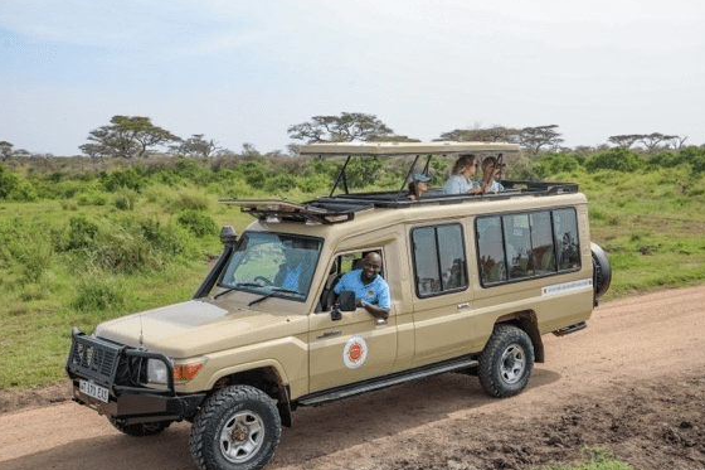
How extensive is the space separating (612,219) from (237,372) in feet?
64.1

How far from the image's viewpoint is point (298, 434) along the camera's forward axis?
7.82 metres

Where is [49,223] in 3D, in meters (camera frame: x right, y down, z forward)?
(-7.58, -0.28, 20.80)

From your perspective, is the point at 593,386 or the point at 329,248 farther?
the point at 593,386

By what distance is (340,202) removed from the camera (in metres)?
8.75

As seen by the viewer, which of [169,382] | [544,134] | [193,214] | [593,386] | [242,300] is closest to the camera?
[169,382]

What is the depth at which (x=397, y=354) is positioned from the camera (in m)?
7.72

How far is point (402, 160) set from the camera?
28.8 ft

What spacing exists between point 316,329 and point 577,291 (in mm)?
3650

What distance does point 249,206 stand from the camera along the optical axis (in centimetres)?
807

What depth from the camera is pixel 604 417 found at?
26.4 ft

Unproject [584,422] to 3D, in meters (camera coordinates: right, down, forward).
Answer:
(2.25, 1.82, 7.90)

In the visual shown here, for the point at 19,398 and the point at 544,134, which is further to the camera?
the point at 544,134

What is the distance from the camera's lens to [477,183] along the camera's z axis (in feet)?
32.3

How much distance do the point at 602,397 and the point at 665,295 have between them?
6.05 metres

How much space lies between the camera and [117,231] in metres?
16.9

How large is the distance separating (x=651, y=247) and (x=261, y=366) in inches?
582

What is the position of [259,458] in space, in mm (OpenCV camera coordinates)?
(-758, 1827, 6738)

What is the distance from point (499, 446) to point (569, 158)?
40.5m

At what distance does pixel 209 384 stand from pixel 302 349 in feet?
2.94

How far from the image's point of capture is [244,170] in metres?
40.9

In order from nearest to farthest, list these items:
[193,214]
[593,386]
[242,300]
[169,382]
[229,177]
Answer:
[169,382] → [242,300] → [593,386] → [193,214] → [229,177]
